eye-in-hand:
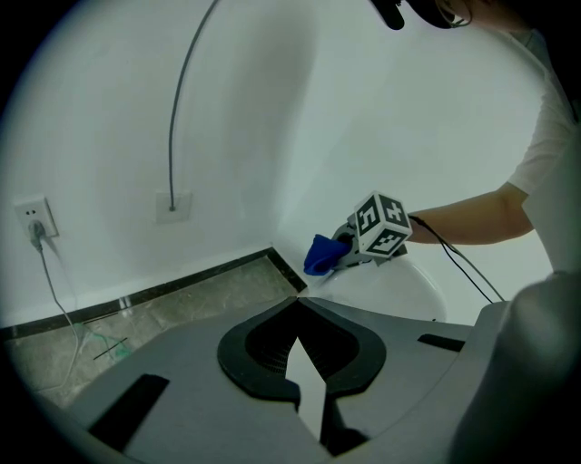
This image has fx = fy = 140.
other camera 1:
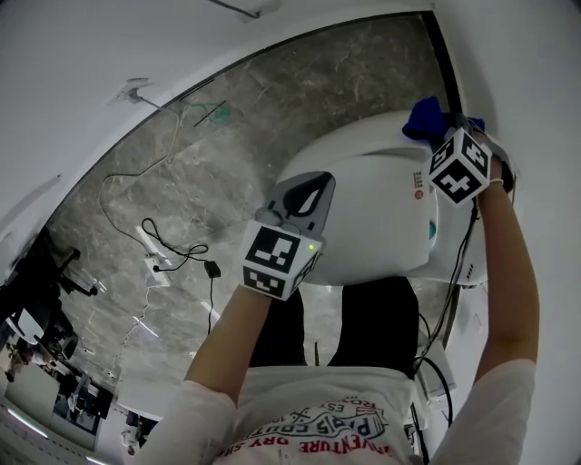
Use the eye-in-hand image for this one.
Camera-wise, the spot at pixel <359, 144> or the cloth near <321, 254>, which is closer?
the cloth near <321, 254>
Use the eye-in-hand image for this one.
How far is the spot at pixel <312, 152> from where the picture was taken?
~0.536m
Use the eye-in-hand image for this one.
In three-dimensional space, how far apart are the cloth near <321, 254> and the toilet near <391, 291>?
~0.224m
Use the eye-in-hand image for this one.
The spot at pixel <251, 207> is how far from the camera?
~0.510m
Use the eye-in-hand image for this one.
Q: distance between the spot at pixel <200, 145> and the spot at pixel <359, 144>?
~0.657m
